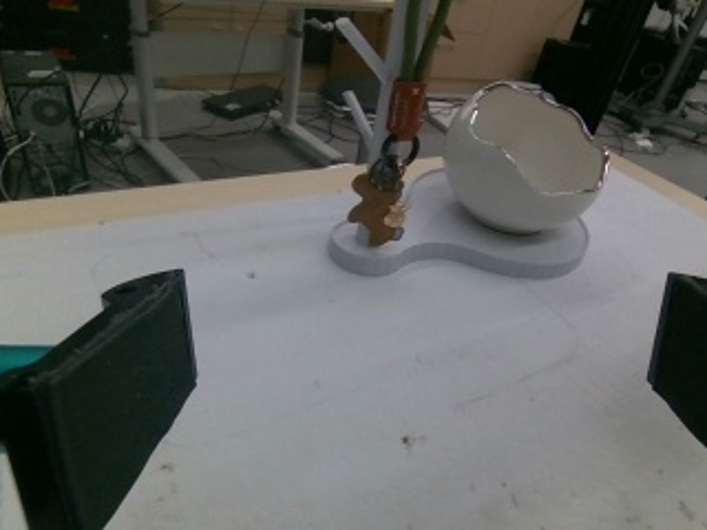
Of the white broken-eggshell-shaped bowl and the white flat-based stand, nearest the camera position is the white flat-based stand.
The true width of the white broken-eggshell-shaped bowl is 13 centimetres.
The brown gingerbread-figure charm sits 34 centimetres from the camera.
